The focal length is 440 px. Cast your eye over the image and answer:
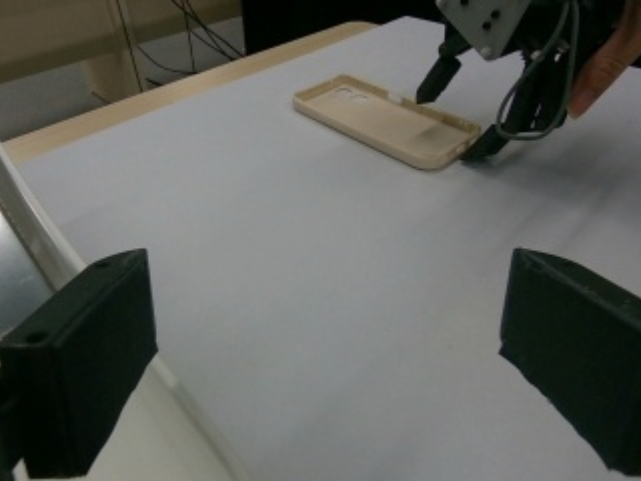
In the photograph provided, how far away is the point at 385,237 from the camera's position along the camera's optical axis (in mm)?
292

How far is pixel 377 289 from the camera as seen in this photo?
0.258 m

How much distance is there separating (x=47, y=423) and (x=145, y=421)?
14.9 cm

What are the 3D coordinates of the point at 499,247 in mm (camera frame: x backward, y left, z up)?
(-287, -115, -5)

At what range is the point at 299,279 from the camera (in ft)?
0.860

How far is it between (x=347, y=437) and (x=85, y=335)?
153 mm

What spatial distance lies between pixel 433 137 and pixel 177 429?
30.9 cm

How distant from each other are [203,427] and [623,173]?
0.376m

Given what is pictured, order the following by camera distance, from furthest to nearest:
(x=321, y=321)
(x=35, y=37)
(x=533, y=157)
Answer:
(x=35, y=37)
(x=533, y=157)
(x=321, y=321)

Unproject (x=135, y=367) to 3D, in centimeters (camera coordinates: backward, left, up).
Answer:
(-8.6, 3.8, -2.6)

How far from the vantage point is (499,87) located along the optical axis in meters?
0.459

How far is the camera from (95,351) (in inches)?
2.73

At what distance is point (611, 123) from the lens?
0.407m

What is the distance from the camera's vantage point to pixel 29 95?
6.590 ft

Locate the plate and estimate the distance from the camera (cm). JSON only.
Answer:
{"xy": [147, 433], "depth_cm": 19.1}

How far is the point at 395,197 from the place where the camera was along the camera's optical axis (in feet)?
1.066

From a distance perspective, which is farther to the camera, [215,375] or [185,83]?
[185,83]

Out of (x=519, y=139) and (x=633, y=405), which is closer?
(x=633, y=405)

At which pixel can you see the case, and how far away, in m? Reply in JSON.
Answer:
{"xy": [385, 119], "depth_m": 0.410}
